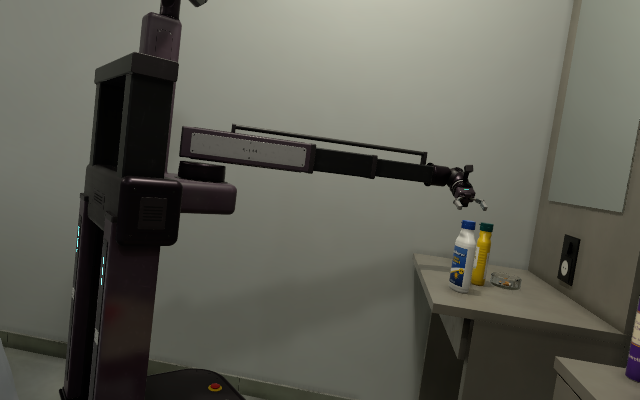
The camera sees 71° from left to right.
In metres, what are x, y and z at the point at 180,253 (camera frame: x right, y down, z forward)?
(-0.651, 0.250, 2.083)

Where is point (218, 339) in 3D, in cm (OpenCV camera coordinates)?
(-47.4, 65.1, 208.4)

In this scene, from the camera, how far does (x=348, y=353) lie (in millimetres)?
2004

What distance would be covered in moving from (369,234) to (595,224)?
0.869 metres

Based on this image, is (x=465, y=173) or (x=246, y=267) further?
(x=246, y=267)

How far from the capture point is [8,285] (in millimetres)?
2216

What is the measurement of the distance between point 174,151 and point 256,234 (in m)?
0.540

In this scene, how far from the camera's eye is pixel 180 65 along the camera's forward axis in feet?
6.653

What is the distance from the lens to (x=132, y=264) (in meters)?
1.091

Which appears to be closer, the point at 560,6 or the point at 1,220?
the point at 560,6

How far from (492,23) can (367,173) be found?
923 millimetres

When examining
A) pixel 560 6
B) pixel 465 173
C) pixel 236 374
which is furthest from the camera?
pixel 236 374

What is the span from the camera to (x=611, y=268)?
4.033 feet

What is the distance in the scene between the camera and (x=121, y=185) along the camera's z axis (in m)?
1.045

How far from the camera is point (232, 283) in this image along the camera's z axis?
205.8 cm

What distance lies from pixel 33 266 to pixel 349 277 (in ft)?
5.088

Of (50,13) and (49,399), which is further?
(50,13)

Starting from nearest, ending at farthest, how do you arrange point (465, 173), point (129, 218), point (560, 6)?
point (129, 218)
point (465, 173)
point (560, 6)

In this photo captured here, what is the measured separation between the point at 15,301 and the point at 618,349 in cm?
251.7

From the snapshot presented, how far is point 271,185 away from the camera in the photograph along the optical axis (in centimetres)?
200.5

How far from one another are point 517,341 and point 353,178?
3.233 ft

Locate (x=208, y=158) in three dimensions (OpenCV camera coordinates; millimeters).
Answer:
(-336, -125, 1345)

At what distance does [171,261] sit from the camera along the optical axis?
82.35 inches
